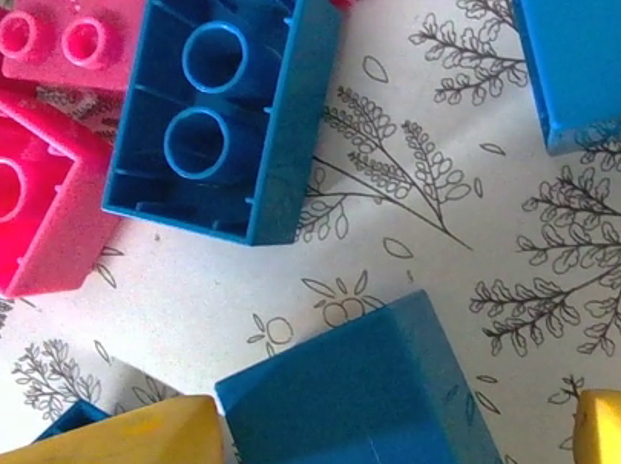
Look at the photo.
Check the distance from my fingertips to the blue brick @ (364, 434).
Approx. 0.3 in
